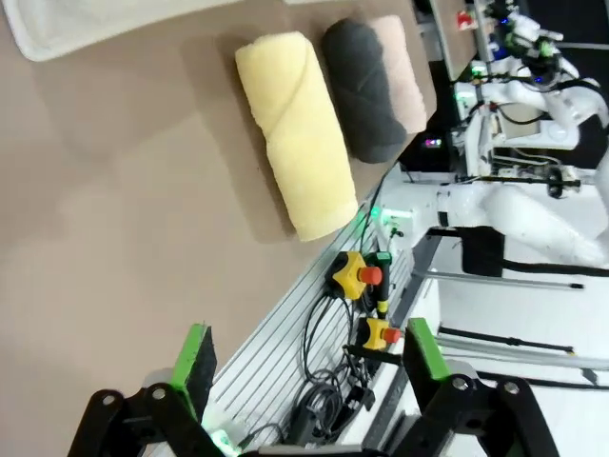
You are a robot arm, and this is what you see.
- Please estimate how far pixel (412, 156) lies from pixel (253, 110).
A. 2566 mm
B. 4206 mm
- A.
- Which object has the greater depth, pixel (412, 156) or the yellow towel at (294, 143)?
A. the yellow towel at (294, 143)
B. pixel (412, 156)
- B.
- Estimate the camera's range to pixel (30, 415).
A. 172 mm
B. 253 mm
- A.
